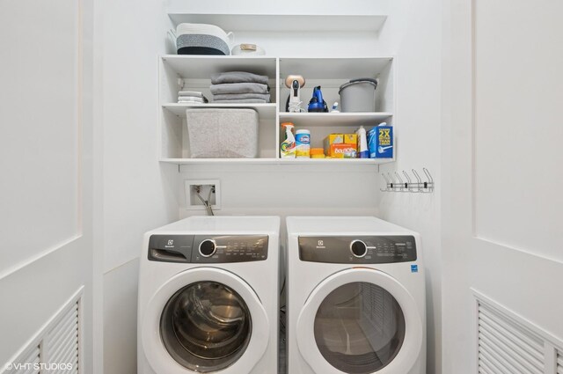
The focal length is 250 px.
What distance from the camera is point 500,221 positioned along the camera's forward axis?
65 cm

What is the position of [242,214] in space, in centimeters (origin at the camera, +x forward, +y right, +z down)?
(177, -28, 19)

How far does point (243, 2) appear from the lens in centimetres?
159

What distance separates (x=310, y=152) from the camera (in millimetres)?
1562

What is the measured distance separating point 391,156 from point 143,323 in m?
1.46

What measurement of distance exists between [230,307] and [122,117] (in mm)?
987

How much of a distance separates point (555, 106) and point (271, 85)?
4.72ft

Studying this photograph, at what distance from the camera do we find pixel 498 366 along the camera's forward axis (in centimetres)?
67

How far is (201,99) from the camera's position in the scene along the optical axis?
5.02 ft

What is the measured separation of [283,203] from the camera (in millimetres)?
1771

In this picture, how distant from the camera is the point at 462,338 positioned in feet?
2.60

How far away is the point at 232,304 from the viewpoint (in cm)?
114

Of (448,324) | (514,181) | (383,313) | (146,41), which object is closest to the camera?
(514,181)

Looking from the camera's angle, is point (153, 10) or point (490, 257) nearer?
point (490, 257)

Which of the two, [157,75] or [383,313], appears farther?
[157,75]

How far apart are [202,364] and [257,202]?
3.21 feet

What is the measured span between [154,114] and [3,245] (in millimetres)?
1127

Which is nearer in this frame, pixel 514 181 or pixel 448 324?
pixel 514 181

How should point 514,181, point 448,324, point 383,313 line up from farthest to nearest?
1. point 383,313
2. point 448,324
3. point 514,181

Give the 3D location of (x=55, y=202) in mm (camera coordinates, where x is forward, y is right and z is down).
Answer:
(639, -581, 41)

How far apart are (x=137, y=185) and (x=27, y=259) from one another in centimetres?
74

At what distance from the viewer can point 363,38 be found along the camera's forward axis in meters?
1.75

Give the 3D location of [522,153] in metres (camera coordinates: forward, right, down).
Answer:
(0.59, 0.57, -0.08)
